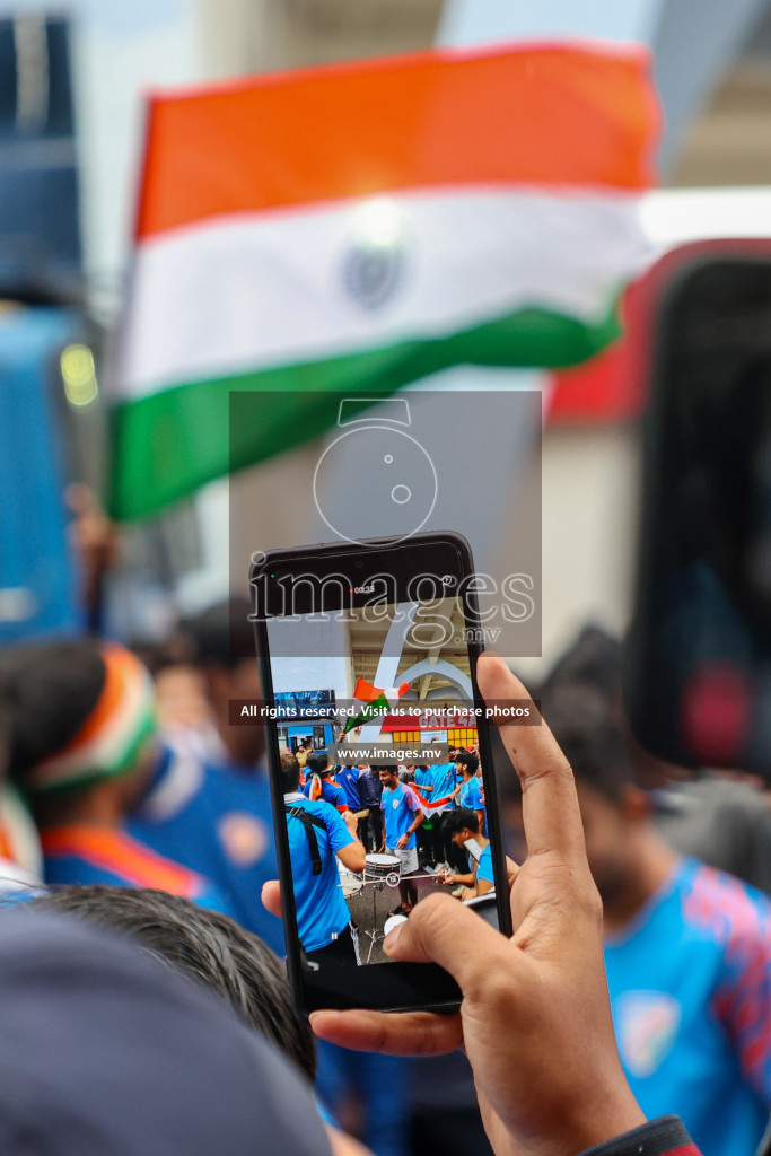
Q1. Give me the difference in range between the point at (666, 515) and the point at (373, 883), the first being farther. (Unit: inches) Number only.
A1. 8.8

Q2. Is the black phone case located at (375, 975) at less than 14 inches from the camera? Reply YES or NO.
A2. NO

Q3. Camera-to-smartphone located at (375, 727) range? (Unit: inches) Number only.
A3. 24.2

Q4. Estimate the distance between the camera and the point at (333, 987). (Unit: inches) Number only.
A4. 24.4

Q5. Distance between the black phone case located at (375, 975) and the point at (333, 987) please
(Unit: inches) Number only.
A5. 0.6

Q6. Please estimate how far the smartphone located at (375, 727) lies from the point at (666, 515). (Unit: inches) Number only.
A6. 10.8

Q7. How much distance separates the camera from the point at (411, 980)? (Unit: inches) Number only.
A7. 24.2

